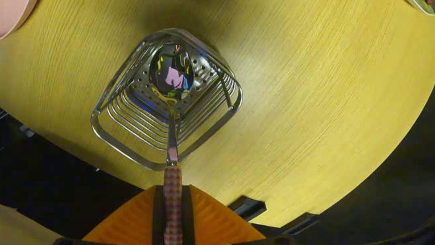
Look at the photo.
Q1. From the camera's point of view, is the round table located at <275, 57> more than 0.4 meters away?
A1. no

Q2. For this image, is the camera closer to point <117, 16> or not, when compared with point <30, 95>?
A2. yes

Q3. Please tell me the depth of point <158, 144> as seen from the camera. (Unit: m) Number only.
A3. 0.263

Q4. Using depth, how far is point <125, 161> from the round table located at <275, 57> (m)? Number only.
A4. 0.249

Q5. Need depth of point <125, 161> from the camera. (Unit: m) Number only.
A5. 0.284

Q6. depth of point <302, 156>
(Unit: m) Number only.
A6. 0.282

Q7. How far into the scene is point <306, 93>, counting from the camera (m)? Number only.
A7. 0.234

